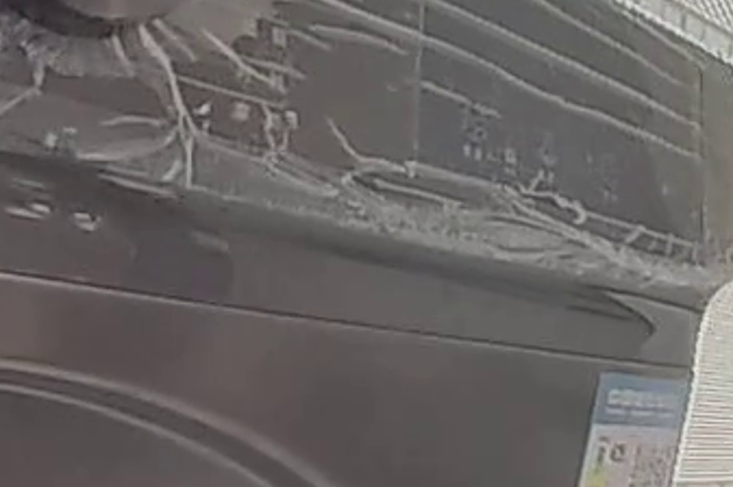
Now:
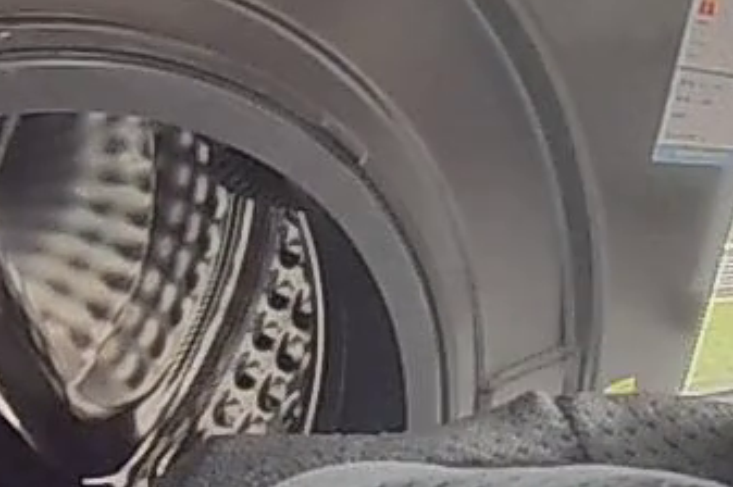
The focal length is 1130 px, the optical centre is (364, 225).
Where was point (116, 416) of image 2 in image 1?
out of view
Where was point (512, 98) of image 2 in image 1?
out of view
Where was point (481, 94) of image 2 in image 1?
out of view
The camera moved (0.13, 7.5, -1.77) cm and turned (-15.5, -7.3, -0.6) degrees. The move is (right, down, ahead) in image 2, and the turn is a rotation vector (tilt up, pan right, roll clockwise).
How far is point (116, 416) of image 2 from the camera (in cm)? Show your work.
In image 1: out of view, so can't triangulate
Depth ≈ 67.9 cm
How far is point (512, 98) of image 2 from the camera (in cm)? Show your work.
In image 1: out of view, so can't triangulate
Depth ≈ 37.2 cm
